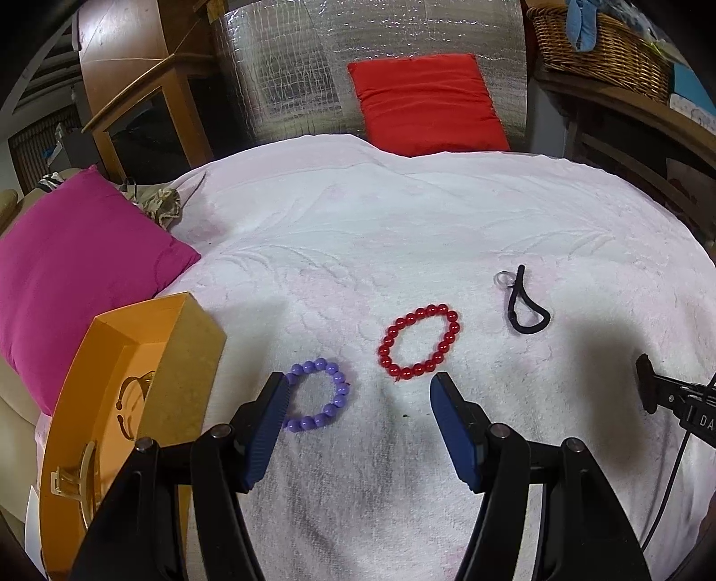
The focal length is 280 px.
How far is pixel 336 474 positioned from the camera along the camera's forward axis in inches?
5.73

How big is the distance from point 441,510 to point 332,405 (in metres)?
0.098

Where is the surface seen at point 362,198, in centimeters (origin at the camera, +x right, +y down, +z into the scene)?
(0.8, -16.3, 39.0)

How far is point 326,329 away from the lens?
0.226 metres

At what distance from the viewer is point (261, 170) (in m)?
0.452

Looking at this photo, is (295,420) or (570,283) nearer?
(295,420)

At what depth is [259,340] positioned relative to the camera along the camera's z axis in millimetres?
229

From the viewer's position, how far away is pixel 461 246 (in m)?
0.265

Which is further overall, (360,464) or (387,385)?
(387,385)

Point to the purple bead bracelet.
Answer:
[318, 395]

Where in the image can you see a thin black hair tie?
[525, 308]

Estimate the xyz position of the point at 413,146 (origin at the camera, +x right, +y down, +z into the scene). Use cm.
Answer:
(14.0, -40.0, 59.2)

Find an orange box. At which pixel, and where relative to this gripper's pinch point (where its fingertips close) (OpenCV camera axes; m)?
(134, 357), offset (-0.266, 0.026, 0.113)

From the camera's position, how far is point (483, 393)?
166 millimetres

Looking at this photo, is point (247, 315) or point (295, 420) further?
point (247, 315)

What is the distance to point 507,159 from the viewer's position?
17.61 inches

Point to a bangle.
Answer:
[132,397]

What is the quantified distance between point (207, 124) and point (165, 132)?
5.39 inches

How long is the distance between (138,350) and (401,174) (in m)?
0.448

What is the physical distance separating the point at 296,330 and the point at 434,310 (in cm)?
11.6

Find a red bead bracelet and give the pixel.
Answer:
[419, 342]

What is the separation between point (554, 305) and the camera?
7.58 inches
